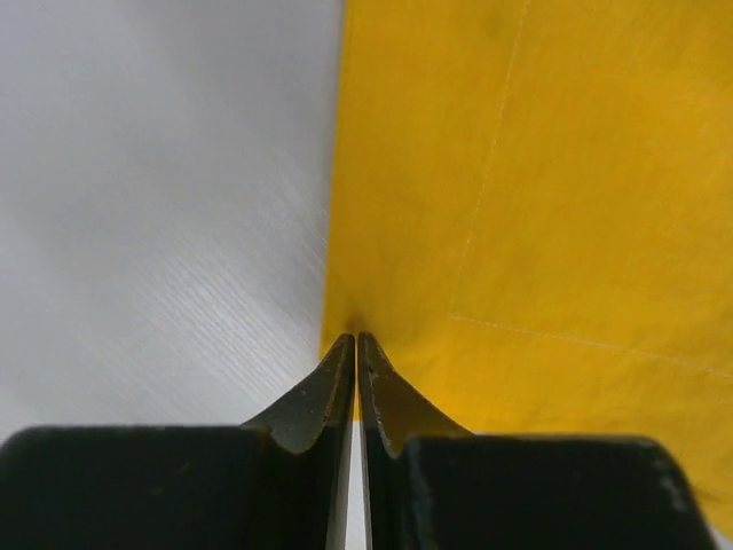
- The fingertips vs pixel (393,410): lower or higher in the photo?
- higher
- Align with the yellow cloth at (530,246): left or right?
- right
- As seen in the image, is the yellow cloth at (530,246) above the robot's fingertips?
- yes
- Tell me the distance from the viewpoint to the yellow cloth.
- approximately 13.3 cm
